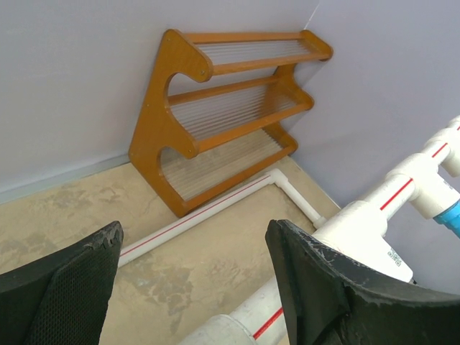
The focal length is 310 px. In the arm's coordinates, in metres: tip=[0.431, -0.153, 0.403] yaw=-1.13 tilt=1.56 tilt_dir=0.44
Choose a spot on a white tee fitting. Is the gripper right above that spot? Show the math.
White tee fitting: at (434, 197)
Where the gripper would land: below the picture
Gap right in the picture ~ 0.233 m
Gap up in the picture ~ 0.096 m
Picture right, in the arm's axes = (cos(yaw), sin(yaw)) = (cos(-1.13), sin(-1.13)) = (0.427, -0.904)
Picture up, in the arm's axes = (-sin(yaw), cos(yaw)) = (0.904, 0.427)
Move = gap right * picture right + gap up * picture up = 0.233 * (0.427, -0.904) + 0.096 * (0.904, 0.427) = (0.186, -0.170) m
Target = tip + move = (0.431, -0.153) + (0.186, -0.170) = (0.617, -0.323) m
Distance to move = sqrt(0.186**2 + (-0.170)**2) = 0.252 m
Lined up (within 0.02 m)? 0.252 >= 0.02, so no
